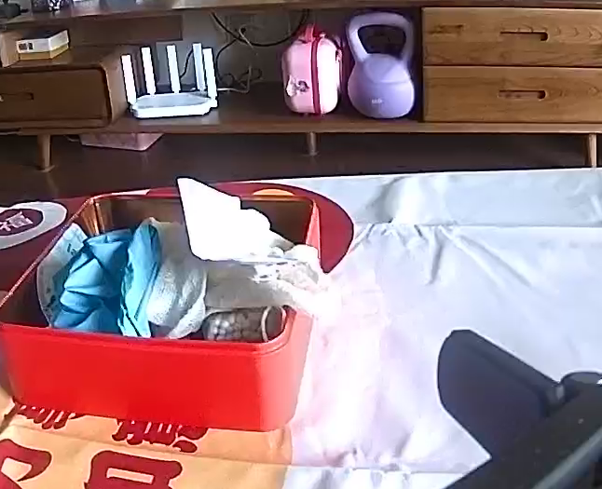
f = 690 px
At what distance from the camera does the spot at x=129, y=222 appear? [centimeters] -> 52.9
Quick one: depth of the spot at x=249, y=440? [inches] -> 14.8
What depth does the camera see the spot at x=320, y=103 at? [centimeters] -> 173.3
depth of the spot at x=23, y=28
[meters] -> 1.755
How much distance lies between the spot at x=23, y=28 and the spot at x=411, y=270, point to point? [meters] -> 1.622
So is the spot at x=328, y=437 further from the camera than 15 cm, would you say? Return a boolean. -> True
